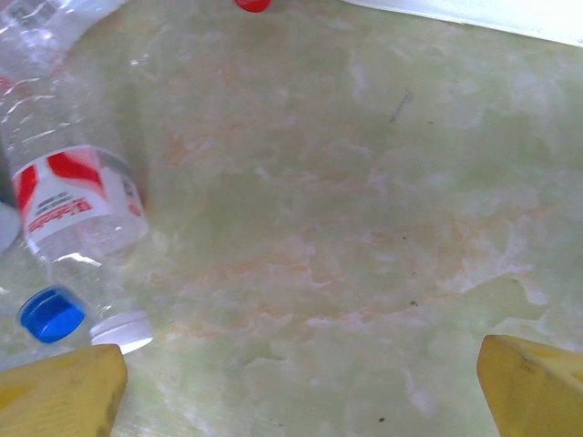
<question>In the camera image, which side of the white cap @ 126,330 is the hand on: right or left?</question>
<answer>right</answer>
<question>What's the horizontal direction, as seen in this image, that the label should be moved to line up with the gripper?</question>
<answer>right</answer>
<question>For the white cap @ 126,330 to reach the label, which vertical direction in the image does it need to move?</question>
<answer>up</answer>
